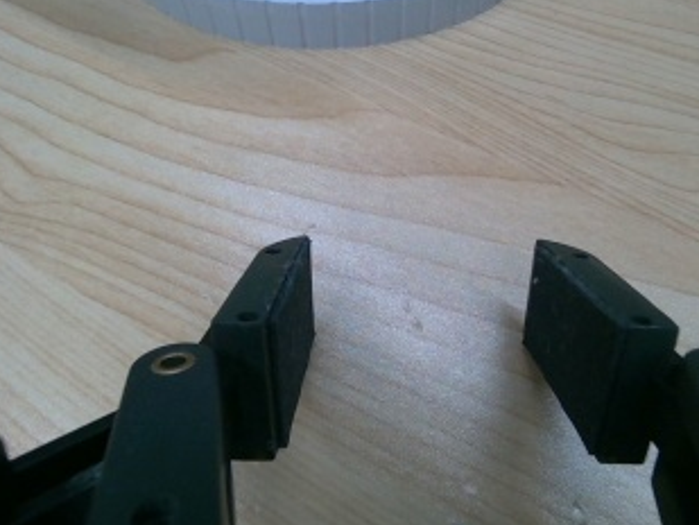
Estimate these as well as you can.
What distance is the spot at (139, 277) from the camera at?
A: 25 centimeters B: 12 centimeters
B
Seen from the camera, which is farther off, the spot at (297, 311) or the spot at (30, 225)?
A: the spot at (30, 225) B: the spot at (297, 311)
A
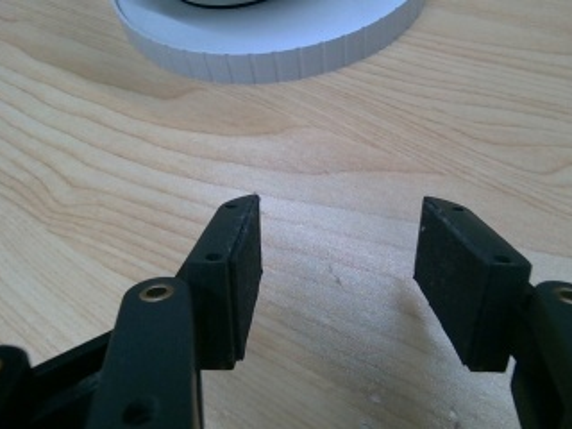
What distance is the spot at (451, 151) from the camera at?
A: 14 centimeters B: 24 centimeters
A
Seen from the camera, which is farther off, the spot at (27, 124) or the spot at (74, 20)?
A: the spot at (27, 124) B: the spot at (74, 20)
B
